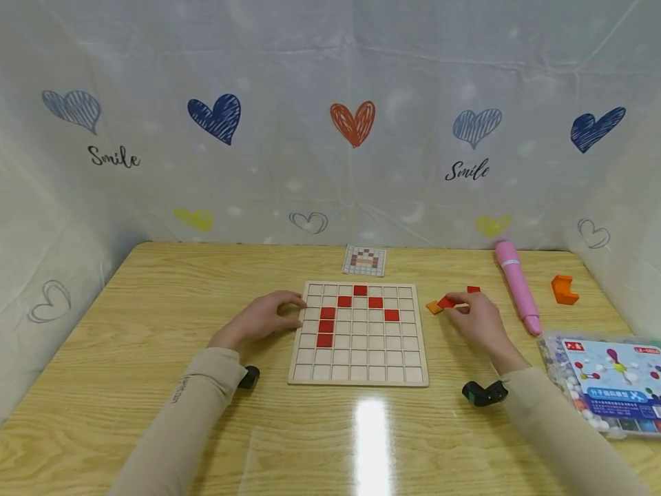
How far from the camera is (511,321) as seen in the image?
0.579 m

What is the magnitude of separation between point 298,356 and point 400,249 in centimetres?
34.3

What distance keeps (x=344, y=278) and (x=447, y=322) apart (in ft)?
0.725

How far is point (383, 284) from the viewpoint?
64.9 cm

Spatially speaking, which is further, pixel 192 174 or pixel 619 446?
pixel 192 174

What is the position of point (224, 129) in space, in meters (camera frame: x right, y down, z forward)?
(-0.166, -0.208, 0.538)

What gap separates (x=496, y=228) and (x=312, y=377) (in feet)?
1.623

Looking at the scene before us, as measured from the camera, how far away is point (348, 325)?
0.587 m

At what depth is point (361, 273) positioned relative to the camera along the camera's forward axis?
2.226 ft

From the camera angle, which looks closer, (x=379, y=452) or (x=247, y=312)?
(x=379, y=452)

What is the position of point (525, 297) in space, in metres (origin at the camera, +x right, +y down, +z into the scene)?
(0.372, 0.105, 0.585)

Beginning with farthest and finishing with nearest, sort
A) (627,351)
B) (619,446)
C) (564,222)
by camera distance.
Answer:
(564,222)
(627,351)
(619,446)

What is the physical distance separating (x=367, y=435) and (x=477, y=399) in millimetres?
163

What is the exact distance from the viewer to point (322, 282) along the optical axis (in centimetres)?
66.1

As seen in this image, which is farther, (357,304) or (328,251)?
(328,251)

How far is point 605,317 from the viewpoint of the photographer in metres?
0.562

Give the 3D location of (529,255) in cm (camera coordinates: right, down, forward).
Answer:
(46.2, 2.0, 71.2)

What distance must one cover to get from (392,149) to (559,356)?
466 millimetres

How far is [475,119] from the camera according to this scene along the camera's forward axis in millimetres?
497

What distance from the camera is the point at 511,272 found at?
627 millimetres

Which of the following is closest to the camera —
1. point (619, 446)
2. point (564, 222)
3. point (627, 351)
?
point (619, 446)

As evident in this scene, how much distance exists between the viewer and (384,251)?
724 millimetres

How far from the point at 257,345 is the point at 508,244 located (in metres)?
0.549
